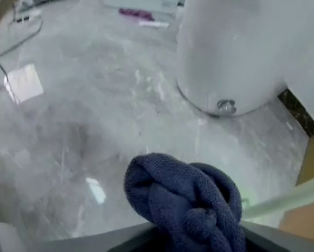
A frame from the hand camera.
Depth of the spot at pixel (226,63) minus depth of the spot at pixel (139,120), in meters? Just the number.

-0.077

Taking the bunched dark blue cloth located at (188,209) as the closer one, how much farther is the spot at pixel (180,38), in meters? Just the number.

0.268

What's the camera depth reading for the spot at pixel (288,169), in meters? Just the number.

0.338

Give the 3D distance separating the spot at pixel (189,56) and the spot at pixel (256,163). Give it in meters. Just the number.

0.365

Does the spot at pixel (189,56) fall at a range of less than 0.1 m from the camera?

no

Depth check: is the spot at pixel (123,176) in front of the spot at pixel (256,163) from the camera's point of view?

yes

